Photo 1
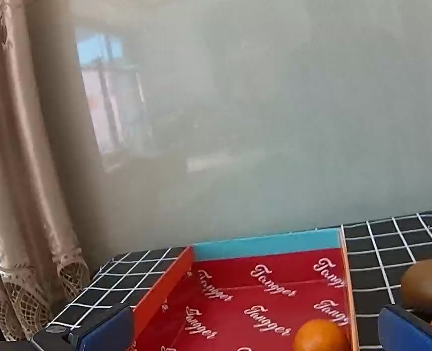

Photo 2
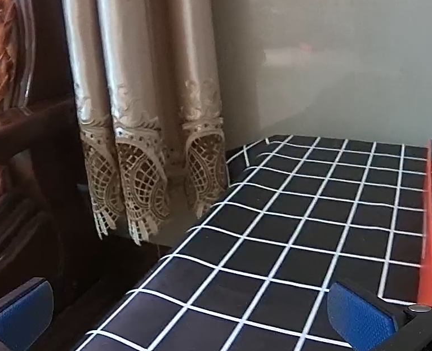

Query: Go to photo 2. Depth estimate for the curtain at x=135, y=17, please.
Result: Roughly 51.4 centimeters
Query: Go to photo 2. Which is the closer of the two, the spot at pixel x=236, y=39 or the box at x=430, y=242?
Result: The box at x=430, y=242
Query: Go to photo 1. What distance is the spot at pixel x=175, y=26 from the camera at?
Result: Roughly 57.8 centimeters
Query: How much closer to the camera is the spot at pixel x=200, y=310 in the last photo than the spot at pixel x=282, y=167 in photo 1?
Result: 31.8 centimeters
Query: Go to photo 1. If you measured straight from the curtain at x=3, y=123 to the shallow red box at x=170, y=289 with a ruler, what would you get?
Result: Roughly 46.2 centimeters
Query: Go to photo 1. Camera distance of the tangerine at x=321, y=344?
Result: Roughly 23.3 centimeters
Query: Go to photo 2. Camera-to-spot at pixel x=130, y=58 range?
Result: Roughly 52.6 centimeters
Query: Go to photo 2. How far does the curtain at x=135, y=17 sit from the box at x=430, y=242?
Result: Roughly 44.9 centimeters
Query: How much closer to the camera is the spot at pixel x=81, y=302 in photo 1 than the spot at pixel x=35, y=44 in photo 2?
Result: 15.0 centimeters
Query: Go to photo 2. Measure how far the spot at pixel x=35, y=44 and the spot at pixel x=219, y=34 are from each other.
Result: Roughly 29.1 centimeters
